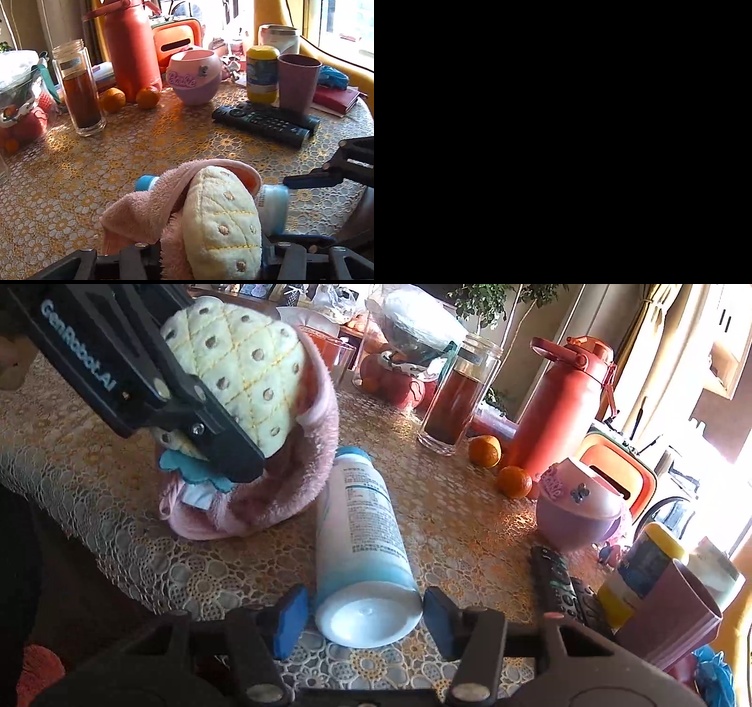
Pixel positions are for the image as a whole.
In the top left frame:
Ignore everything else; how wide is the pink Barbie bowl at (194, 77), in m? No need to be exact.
Approximately 0.10 meters.

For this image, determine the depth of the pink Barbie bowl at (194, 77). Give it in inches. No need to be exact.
Somewhere near 16 inches.

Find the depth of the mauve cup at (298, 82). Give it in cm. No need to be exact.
Depth: 38 centimeters.

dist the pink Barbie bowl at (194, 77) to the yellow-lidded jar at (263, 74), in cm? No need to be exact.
About 12 centimeters apart.

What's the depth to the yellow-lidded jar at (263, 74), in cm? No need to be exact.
The yellow-lidded jar at (263, 74) sits about 41 centimeters away.

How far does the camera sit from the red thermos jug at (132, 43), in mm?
The red thermos jug at (132, 43) sits about 435 millimeters away.

